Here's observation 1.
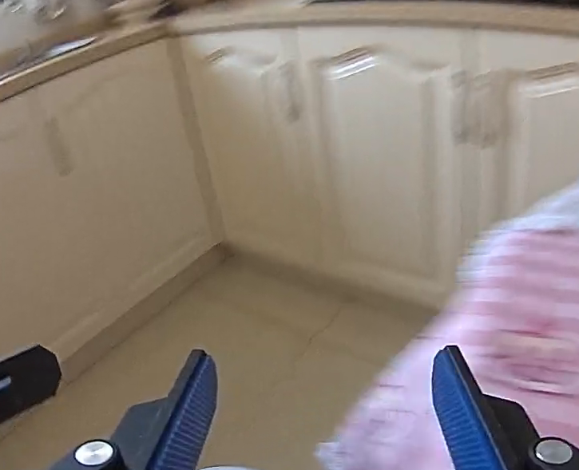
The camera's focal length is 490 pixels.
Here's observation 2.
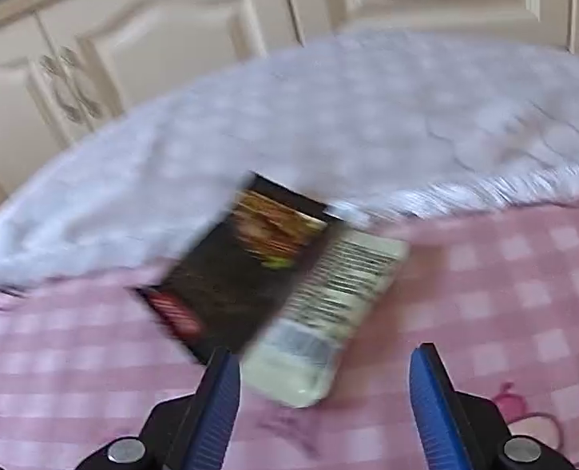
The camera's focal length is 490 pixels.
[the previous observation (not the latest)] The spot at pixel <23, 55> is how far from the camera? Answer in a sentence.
Judging by eye, the spot at pixel <23, 55> is 1413 mm from the camera.
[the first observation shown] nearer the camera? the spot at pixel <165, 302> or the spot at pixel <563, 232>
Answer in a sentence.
In the comparison between the spot at pixel <165, 302> and the spot at pixel <563, 232>, the closer to the camera is the spot at pixel <563, 232>.
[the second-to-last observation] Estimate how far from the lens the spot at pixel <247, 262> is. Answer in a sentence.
Judging by eye, the spot at pixel <247, 262> is 1615 mm from the camera.
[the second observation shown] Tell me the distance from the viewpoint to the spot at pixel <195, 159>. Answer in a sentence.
From the lens, the spot at pixel <195, 159> is about 292 mm away.
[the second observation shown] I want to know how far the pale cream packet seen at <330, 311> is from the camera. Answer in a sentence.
Seen from the camera, the pale cream packet seen at <330, 311> lies at a depth of 188 mm.
